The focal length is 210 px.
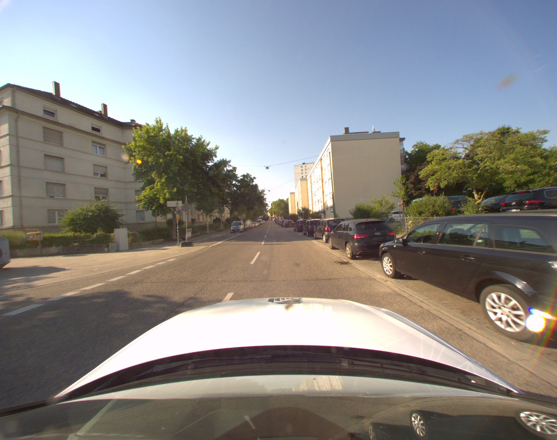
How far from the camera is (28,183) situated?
21.5 metres

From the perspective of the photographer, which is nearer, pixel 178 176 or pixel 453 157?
pixel 453 157

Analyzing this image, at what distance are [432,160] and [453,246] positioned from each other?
10639 mm

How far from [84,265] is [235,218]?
63.1 metres

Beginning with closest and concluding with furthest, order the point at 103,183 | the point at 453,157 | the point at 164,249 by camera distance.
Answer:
1. the point at 453,157
2. the point at 164,249
3. the point at 103,183

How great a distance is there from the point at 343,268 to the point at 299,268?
1398 mm

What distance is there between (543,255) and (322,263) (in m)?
5.54

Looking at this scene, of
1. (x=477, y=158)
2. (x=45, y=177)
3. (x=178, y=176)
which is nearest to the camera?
(x=477, y=158)

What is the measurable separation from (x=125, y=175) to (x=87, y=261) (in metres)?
25.8

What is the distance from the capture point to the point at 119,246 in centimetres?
1336

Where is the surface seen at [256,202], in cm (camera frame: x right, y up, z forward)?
(-551, 355, 4514)

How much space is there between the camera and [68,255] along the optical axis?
1230cm

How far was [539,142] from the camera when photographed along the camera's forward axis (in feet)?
26.2

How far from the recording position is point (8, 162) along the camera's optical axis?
20714mm

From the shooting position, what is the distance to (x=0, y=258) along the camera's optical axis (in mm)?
8615

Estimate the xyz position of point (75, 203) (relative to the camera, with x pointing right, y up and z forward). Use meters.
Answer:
(-24.82, 1.77, 25.00)

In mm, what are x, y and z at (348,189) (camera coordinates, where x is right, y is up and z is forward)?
(11867, 5219, 37528)

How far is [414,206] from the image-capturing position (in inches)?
569

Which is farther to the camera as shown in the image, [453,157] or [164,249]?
[164,249]

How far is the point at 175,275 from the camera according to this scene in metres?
6.26

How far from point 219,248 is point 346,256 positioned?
25.9 ft

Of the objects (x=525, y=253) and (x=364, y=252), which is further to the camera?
(x=364, y=252)

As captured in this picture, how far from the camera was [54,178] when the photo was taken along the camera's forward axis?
23.3 m
